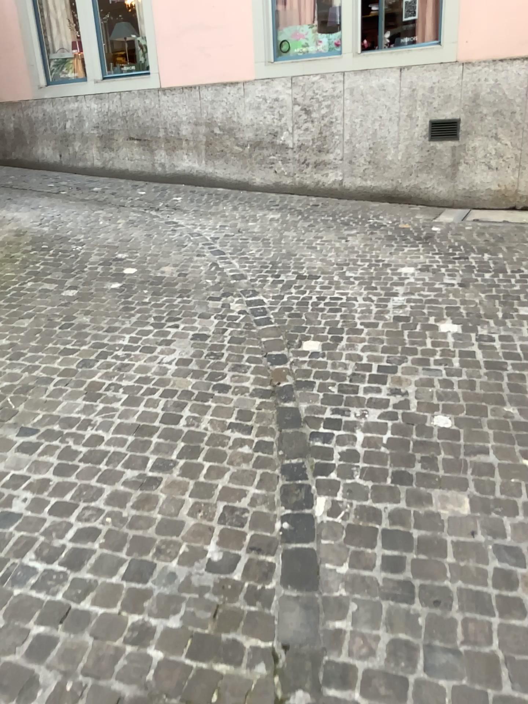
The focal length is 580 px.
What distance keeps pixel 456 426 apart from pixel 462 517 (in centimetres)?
55

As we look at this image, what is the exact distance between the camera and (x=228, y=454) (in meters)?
2.38

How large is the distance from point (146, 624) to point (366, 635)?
0.62 meters

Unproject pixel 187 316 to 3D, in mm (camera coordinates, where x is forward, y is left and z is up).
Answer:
(3617, 471, 174)

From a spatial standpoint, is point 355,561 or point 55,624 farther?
point 355,561

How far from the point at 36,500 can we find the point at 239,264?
2701 millimetres

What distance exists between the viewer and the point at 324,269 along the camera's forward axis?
170 inches

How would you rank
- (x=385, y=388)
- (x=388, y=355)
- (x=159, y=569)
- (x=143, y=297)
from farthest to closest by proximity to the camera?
(x=143, y=297) → (x=388, y=355) → (x=385, y=388) → (x=159, y=569)

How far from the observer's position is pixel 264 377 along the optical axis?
2922 millimetres

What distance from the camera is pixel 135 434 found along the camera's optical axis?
8.22ft

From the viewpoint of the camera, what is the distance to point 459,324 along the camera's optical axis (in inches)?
130

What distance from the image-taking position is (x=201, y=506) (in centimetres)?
210

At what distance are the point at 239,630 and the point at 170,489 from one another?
2.16 feet

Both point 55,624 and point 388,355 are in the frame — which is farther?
point 388,355

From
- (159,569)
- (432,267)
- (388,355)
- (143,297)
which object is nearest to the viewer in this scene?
(159,569)

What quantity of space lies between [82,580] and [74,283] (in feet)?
9.08

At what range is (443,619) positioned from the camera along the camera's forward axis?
1.64 m

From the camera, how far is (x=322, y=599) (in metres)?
1.73

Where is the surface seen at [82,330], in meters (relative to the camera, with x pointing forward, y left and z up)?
(3.47, 1.08, 0.09)

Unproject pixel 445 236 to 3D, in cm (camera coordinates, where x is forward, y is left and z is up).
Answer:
(491, -154, 91)

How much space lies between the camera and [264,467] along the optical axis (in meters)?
2.29

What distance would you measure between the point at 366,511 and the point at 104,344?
188cm

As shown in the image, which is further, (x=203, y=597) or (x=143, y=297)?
(x=143, y=297)
